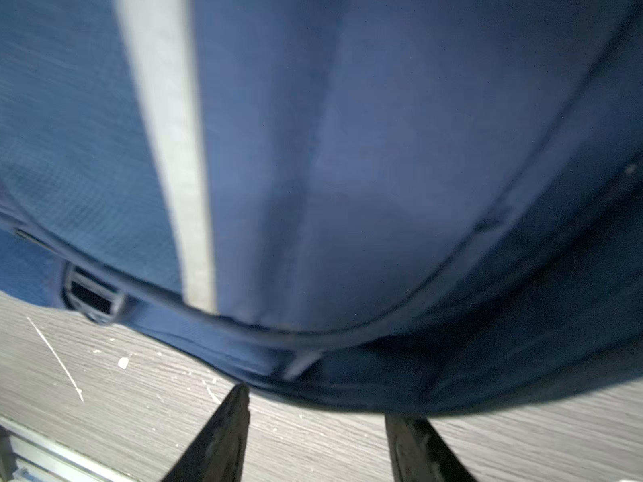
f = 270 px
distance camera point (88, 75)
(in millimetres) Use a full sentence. The estimated depth of point (88, 75) from the camera is 56 millimetres.
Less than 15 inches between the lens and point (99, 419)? Yes.
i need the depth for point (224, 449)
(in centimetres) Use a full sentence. The z-distance from the camera to point (224, 449) is 6.8 centimetres.
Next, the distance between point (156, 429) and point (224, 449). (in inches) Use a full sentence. Point (156, 429) and point (224, 449) are 7.9 inches apart.
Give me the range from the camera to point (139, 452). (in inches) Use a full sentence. The estimated depth of point (139, 452) from the camera is 9.0 inches.
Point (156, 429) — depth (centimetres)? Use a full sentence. Measured from the camera, point (156, 429) is 21.2 centimetres away.
